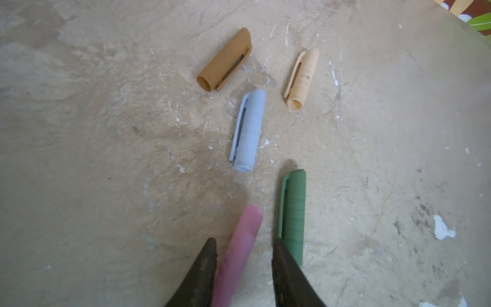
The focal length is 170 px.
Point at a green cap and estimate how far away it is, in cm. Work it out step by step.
Position in the image: (292, 197)
Edges: (279, 216), (304, 217)
Size in the image = sqrt((304 - 279)**2 + (217 - 216)**2) = 25 px
True size ~ 1.7 cm
Depth = focal length * true size / size in the image = 170 * 1.7 / 25 = 11.6 cm
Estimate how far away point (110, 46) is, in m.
0.113
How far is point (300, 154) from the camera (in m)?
0.137
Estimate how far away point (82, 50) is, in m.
0.108
